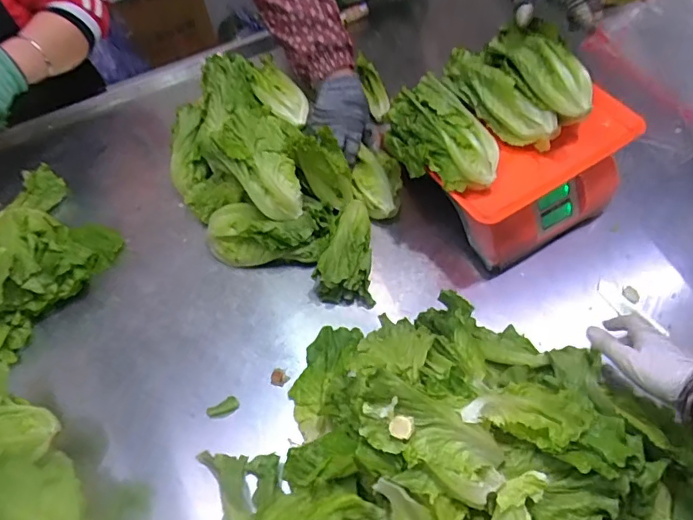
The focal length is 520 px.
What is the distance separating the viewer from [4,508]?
0.469 meters

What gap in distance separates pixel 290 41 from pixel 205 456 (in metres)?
0.570

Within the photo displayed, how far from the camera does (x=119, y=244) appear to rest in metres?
0.766

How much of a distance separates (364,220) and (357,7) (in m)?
0.501

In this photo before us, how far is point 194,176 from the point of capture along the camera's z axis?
0.799m

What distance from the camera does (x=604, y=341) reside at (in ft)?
1.929

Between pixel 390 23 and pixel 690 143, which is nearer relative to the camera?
pixel 690 143

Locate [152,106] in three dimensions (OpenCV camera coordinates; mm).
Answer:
(-363, -288, 968)

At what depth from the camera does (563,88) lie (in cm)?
64.5

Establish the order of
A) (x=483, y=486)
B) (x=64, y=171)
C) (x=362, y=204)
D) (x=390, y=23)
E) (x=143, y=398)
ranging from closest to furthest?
1. (x=483, y=486)
2. (x=143, y=398)
3. (x=362, y=204)
4. (x=64, y=171)
5. (x=390, y=23)

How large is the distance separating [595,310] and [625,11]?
648mm

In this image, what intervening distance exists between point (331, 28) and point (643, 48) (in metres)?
0.604

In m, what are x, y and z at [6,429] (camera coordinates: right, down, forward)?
(-0.364, 0.181, 0.552)

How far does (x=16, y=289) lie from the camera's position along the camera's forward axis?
68.3cm

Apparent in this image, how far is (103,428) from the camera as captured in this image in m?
0.649

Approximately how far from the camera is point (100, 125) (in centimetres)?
91.3

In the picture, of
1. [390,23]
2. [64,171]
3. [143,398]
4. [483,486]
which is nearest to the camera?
[483,486]

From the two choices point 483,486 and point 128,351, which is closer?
point 483,486

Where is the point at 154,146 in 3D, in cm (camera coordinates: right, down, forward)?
(-36.9, -21.8, 99.1)

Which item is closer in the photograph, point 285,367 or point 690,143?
point 285,367

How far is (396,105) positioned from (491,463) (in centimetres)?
45.1

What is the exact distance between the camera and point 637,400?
560mm

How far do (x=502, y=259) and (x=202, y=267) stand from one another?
1.410 feet
